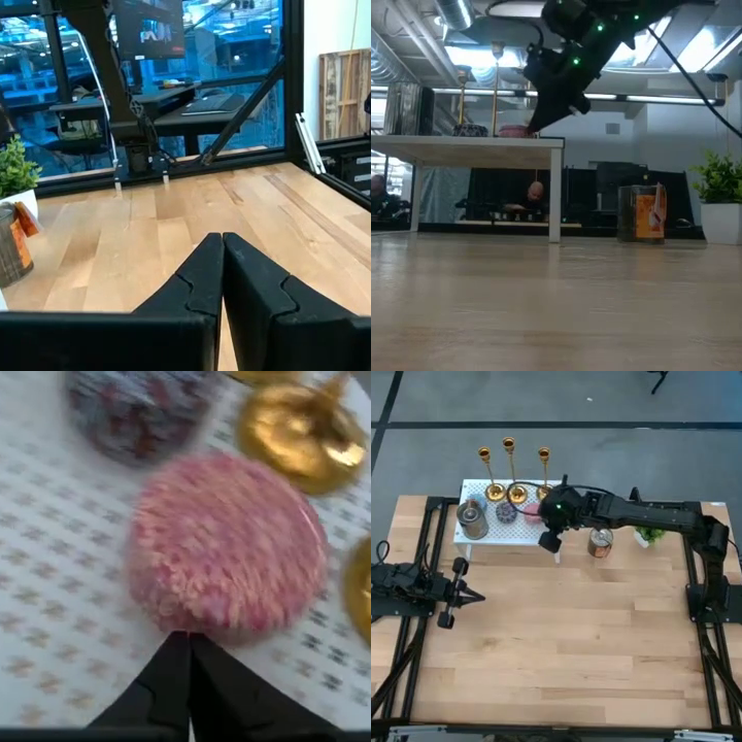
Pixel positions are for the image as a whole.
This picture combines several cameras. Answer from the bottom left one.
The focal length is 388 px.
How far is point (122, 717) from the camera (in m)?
0.061
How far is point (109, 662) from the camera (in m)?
0.125
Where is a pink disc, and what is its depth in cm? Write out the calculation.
Pixel: (228, 544)
Opposite edges: (131, 527), (323, 569)
Size in the image = sqrt((323 - 131)^2 + (569 - 527)^2) = 197 px
True size ≈ 6.2 cm
Depth = focal length * true size / size in the image = 388 * 6.2 / 197 = 12.2 cm
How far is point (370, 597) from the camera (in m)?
0.152
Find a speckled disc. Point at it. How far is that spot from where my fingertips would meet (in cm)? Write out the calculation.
Where the fingertips would meet: at (191, 651), depth ≈ 10.9 cm
Speckled disc: at (146, 406), depth ≈ 14.1 cm
Ahead = object depth - fingertip depth = 14.1 - 10.9 = 3.2 cm
Right of the fingertips ≈ -1.3 cm
Down from the fingertips ≈ -8.4 cm
Distance = sqrt(ahead^2 + right^2 + down^2) = sqrt(3.2^2 + (-1.3)^2 + (-8.4)^2) = 9.1 cm
